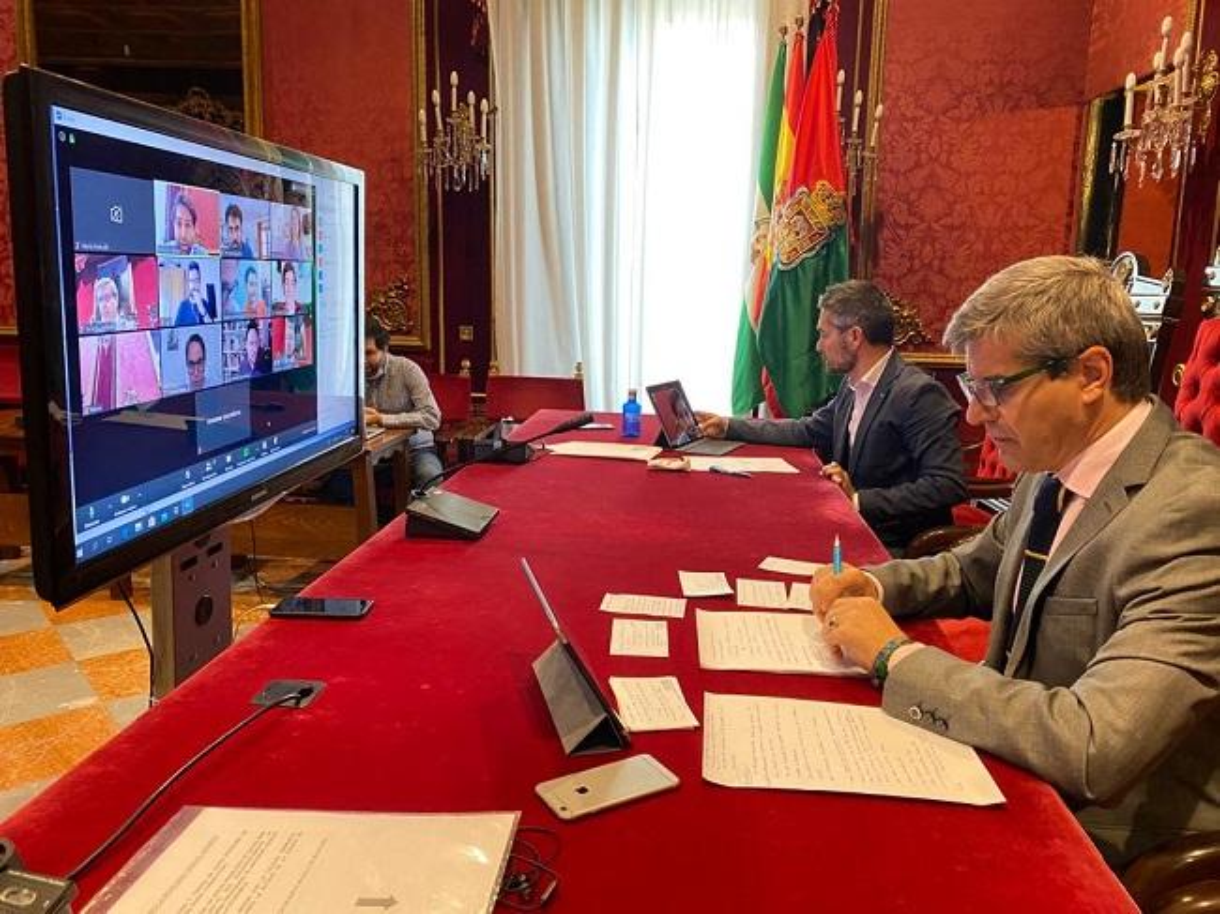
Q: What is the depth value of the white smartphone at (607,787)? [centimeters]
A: 136.7
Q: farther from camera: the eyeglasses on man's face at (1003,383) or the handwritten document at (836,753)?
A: eyeglasses on man's face
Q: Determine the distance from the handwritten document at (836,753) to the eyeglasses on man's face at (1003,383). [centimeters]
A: 48.5
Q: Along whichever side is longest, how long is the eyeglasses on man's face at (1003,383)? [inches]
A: 5.0
